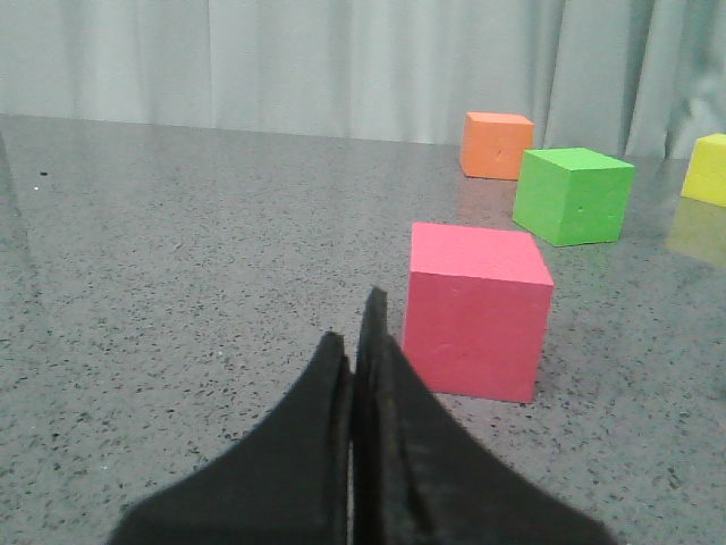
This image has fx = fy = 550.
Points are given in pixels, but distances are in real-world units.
Input: Estimate the distance that separates the spot at pixel 575,294 and the spot at pixel 140,256.
Output: 0.287 m
Input: Estimate the distance that separates the spot at pixel 462,91 and the spot at pixel 205,35.
Output: 0.336 m
Input: Estimate the distance that separates the spot at pixel 535,459 and the spot at pixel 150,509.
Output: 0.196 m
Input: If you measured from the camera, would the spot at pixel 205,35 or the spot at pixel 575,294 be closer?
Output: the spot at pixel 575,294
